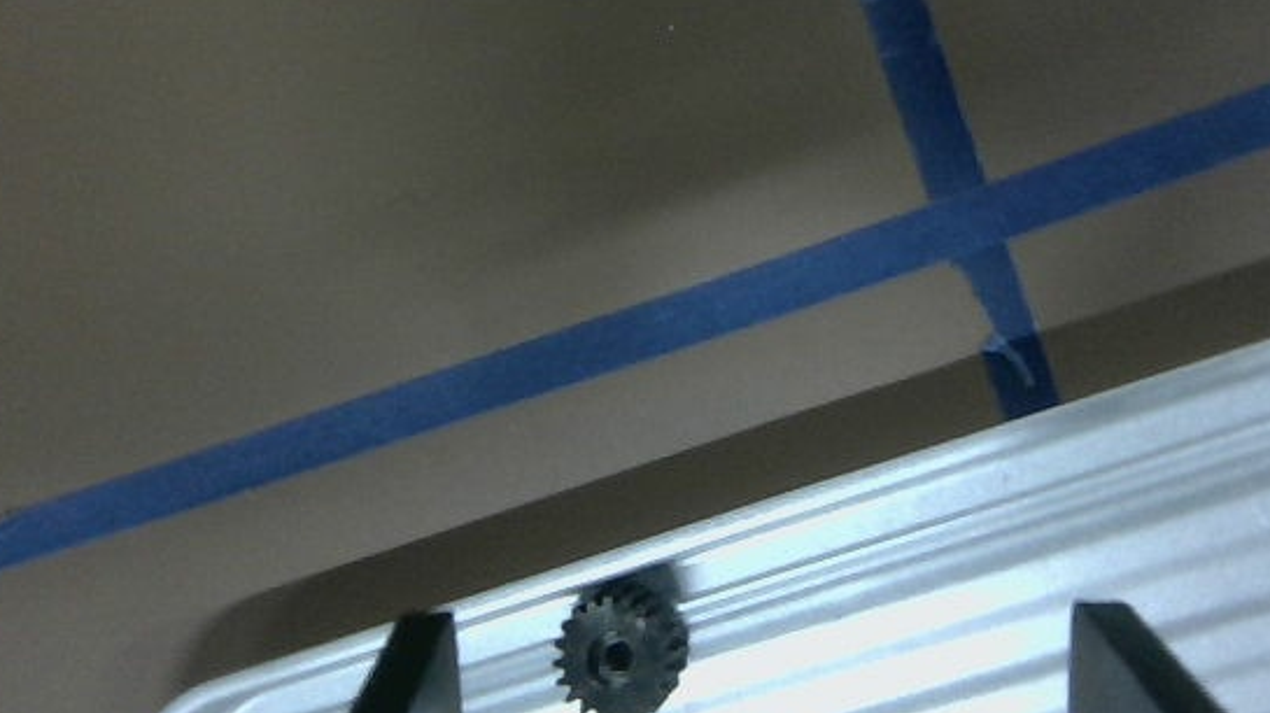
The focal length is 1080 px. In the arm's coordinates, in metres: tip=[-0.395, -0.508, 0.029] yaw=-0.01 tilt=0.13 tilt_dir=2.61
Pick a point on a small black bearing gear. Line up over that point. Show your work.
Small black bearing gear: pixel (623, 646)
Going straight down, the gripper lands at: (766, 583)
Error right in the picture: about -0.025 m
Error up in the picture: about -0.009 m
Picture right, in the arm's axes = (cos(yaw), sin(yaw)) = (cos(-0.01), sin(-0.01)) = (1.000, -0.010)
Picture up, in the arm's axes = (-sin(yaw), cos(yaw)) = (0.010, 1.000)
Move = error right * picture right + error up * picture up = -0.025 * (1.000, -0.010) + (-0.009) * (0.010, 1.000) = (-0.025, -0.009) m
New position = tip + move = (-0.395, -0.508) + (-0.025, -0.009) = (-0.420, -0.517) m
Length of the move = sqrt((-0.025)^2 + (-0.009)^2) = 0.027 m
Lined up to begin with (within 0.02 m)? 0.027 >= 0.02, so no
